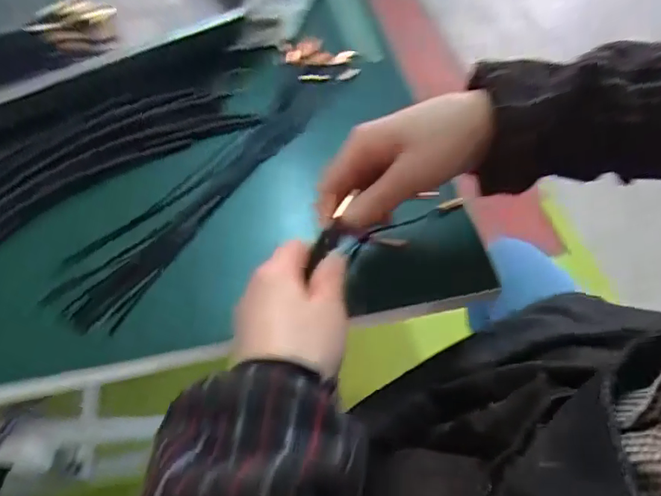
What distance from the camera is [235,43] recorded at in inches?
22.41

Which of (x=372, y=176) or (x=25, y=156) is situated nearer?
(x=372, y=176)

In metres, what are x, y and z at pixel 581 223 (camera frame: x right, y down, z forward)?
(0.333, -0.033, 0.633)

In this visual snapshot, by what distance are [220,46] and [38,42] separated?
0.226 meters

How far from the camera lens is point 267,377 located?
0.672 feet

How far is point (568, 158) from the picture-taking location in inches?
12.14

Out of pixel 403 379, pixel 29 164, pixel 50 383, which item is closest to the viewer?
pixel 50 383

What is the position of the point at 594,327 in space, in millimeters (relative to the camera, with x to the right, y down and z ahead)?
(298, 90, 540)

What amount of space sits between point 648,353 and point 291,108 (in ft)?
1.285

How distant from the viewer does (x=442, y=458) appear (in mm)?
476

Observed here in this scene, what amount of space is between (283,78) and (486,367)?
15.72 inches

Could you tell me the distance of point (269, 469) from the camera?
0.183 meters

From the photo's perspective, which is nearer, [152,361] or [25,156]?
[152,361]

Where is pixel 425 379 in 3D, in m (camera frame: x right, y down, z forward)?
(0.116, 0.160, 0.580)

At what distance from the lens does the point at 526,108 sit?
27.9 cm

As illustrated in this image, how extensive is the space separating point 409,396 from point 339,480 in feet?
1.328

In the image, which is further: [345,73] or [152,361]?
[345,73]

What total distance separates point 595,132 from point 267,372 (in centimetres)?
24.3

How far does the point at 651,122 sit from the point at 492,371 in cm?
33.0

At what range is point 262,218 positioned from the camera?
25.73 inches

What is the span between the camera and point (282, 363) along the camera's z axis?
21.4 cm

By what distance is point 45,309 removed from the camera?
0.405 m

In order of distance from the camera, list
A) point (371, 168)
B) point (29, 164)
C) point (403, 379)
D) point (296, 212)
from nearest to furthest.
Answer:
point (371, 168)
point (29, 164)
point (403, 379)
point (296, 212)
